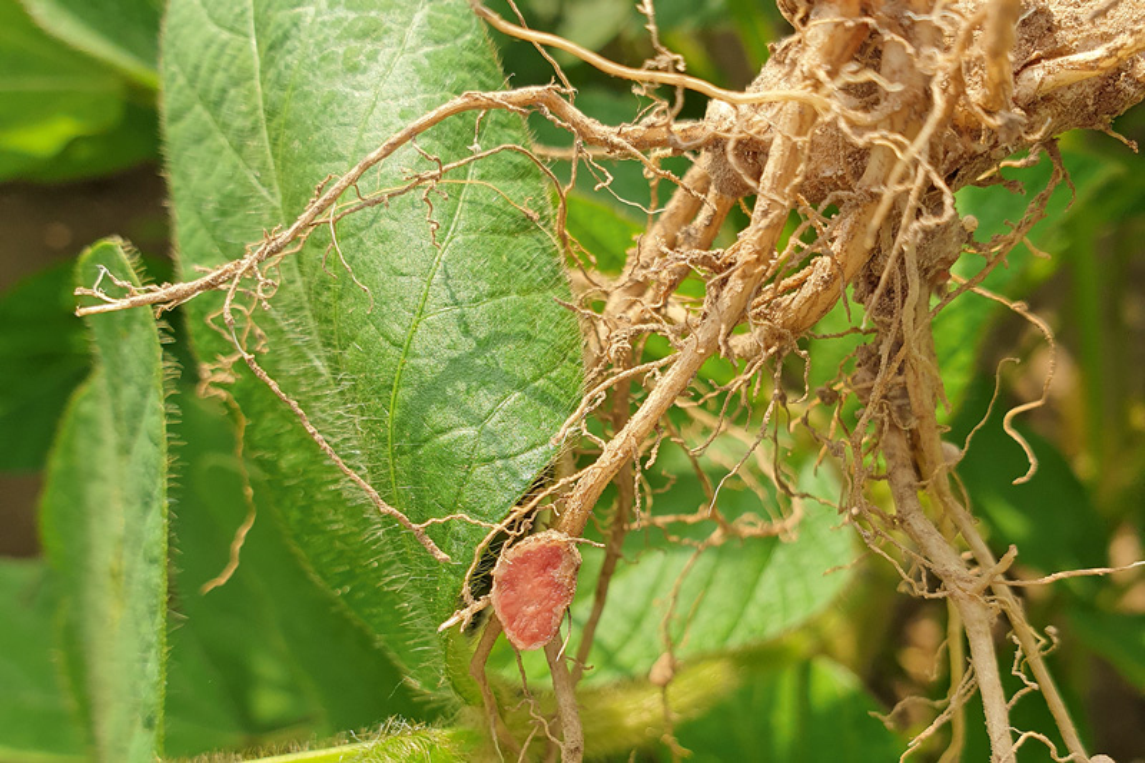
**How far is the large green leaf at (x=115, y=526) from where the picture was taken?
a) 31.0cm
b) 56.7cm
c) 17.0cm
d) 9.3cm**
d

